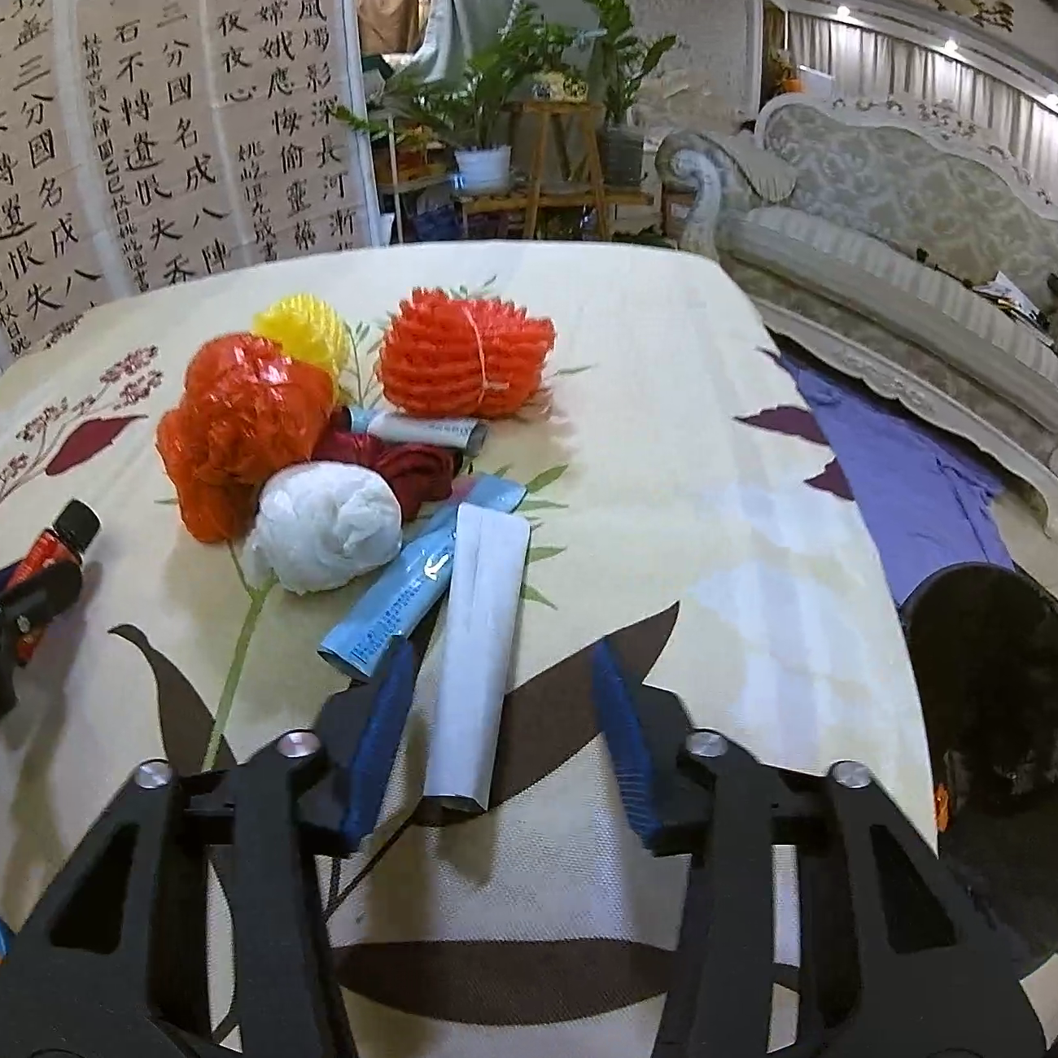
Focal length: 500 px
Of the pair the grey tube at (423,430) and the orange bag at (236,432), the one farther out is the grey tube.
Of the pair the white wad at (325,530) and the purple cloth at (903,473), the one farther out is the purple cloth.
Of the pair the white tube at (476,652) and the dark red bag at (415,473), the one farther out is the dark red bag.
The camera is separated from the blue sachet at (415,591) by 139mm.
